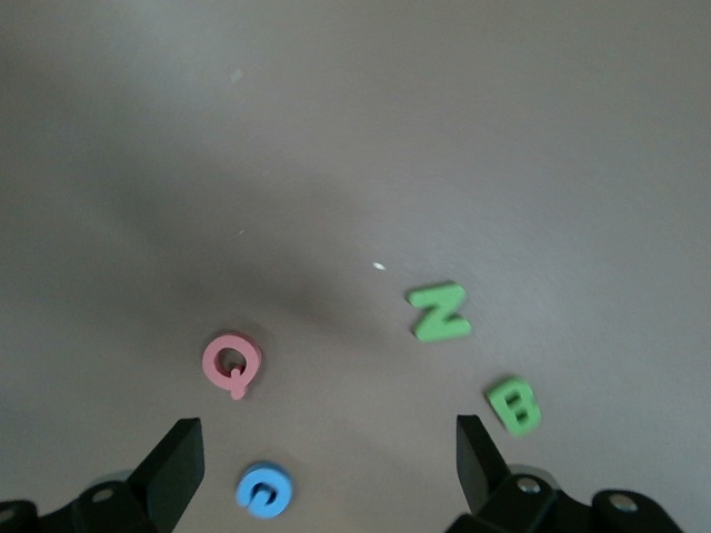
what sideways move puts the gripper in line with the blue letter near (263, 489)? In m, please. Left by 0.046 m
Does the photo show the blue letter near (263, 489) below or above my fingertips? Below
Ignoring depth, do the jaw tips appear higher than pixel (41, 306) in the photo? No
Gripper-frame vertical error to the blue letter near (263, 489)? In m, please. Down by 0.086 m
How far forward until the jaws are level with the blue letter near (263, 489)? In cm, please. 8.7 cm
